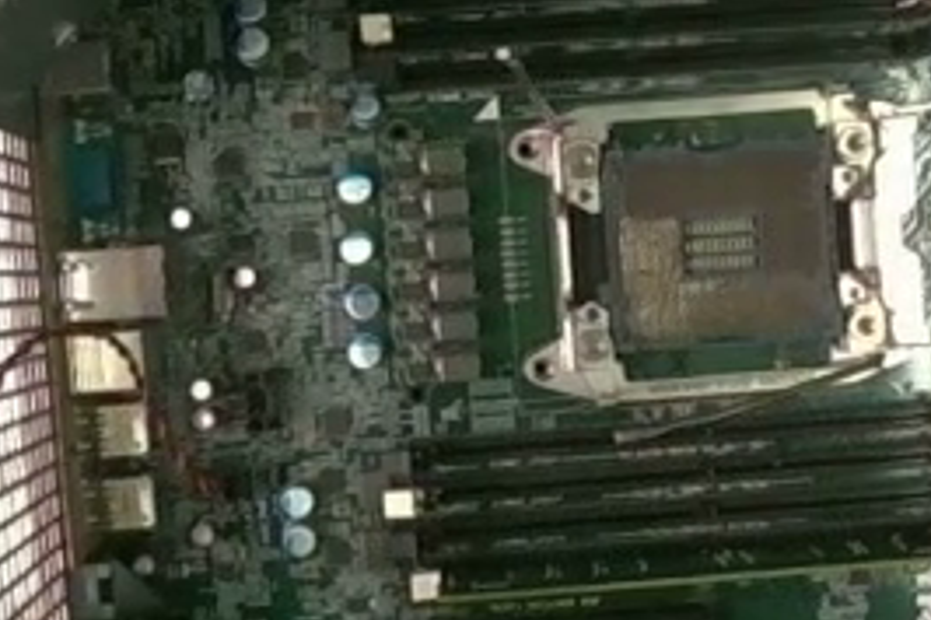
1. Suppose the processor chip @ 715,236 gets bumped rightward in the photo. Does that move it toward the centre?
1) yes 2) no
2) no
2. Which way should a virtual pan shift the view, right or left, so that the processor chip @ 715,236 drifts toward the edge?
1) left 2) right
1) left
